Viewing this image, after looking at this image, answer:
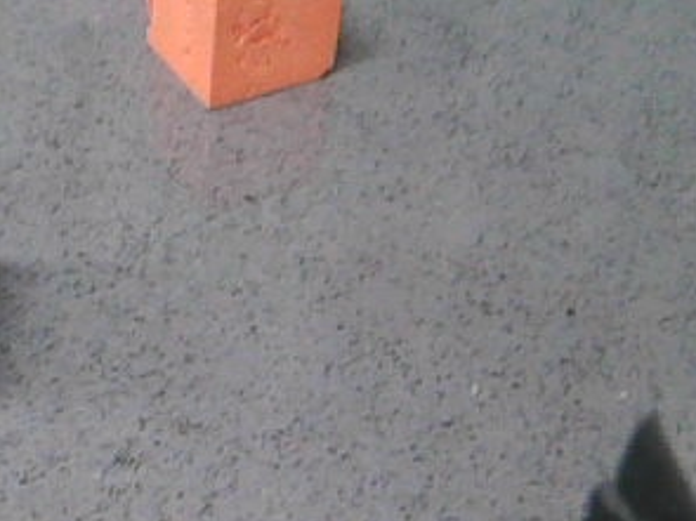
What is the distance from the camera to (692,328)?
427mm

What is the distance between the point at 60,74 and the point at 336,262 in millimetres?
162

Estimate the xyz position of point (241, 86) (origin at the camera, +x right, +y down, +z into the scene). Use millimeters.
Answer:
(-45, -74, 492)

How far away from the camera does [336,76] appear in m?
0.519

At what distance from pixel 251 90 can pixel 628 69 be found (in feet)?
0.570

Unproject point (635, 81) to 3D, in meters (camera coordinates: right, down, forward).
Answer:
(0.127, -0.080, 0.539)

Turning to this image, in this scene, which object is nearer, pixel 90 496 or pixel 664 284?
pixel 90 496

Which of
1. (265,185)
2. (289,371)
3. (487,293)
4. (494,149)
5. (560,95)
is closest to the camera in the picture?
(289,371)

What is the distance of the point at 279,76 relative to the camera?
50.2 cm

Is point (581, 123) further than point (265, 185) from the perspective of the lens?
Yes

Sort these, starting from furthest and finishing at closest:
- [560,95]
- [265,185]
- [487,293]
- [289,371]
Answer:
[560,95] > [265,185] > [487,293] > [289,371]

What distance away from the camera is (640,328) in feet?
1.393

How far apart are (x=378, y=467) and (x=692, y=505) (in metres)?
0.259

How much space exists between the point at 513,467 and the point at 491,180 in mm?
143

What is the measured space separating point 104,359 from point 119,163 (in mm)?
105

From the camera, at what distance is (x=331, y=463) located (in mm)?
365

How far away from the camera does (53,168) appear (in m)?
0.454

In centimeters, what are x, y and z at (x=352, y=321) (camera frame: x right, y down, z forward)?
(0.2, 2.2, 41.1)

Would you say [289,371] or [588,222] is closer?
[289,371]

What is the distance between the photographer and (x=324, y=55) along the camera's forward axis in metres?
0.509

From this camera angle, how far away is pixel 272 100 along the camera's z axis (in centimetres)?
50.1

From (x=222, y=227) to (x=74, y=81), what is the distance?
0.370ft

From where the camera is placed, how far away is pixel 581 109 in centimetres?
51.9
